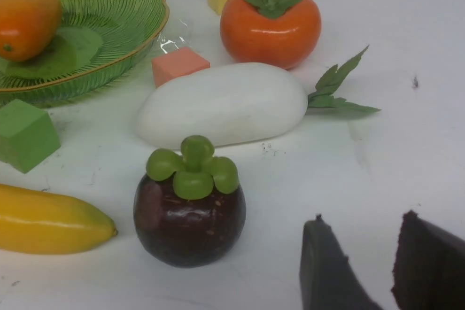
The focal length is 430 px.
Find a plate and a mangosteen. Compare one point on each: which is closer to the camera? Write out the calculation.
Plate: pixel (116, 12), depth ≈ 47.2 cm
Mangosteen: pixel (189, 198), depth ≈ 21.9 cm
Comparison: 21.9 < 47.2
Closer to the camera: mangosteen
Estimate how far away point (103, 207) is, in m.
0.286
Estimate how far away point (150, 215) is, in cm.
22.2
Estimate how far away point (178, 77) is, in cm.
31.8
